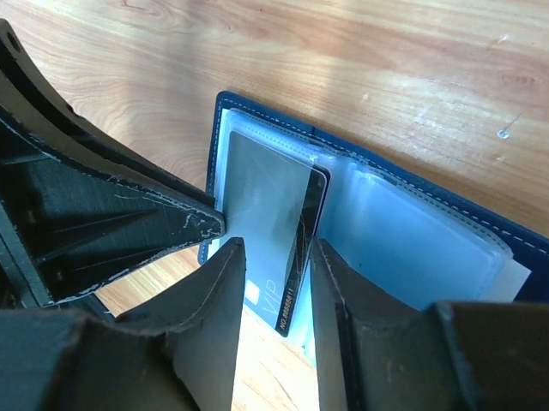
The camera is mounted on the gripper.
Point (x=99, y=259) has a depth from the camera of 16.2 centimeters.
The estimated depth of point (x=391, y=142) from the camera is 13.3 centimeters.
Looking through the camera, point (x=7, y=305) is about 13.3 centimeters away.
The estimated depth of point (x=352, y=316) from the camera is 7.1 centimeters.
Checking point (x=13, y=236) against point (x=214, y=208), the one with less depth is point (x=13, y=236).
